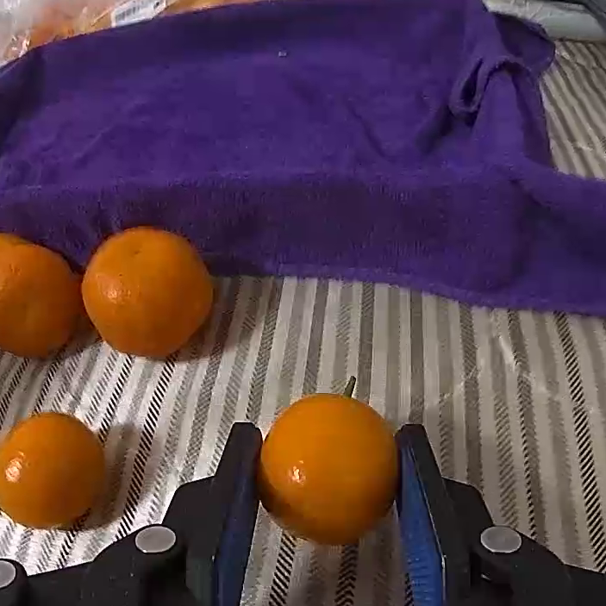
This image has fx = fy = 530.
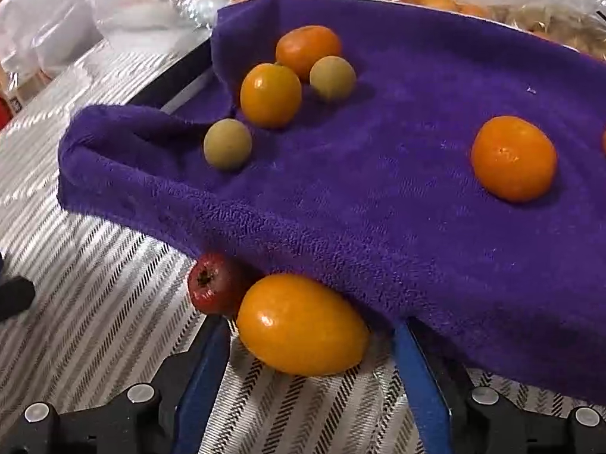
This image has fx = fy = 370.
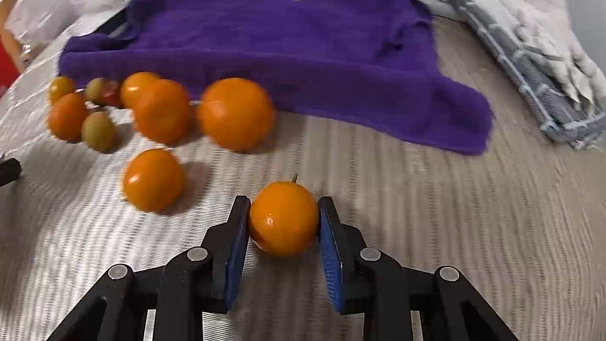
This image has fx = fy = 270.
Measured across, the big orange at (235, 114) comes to 1.7 in.
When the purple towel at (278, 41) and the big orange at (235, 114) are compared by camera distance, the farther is the purple towel.
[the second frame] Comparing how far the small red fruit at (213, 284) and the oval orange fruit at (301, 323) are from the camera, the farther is the small red fruit.
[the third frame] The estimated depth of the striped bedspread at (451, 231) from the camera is 4.5 in.
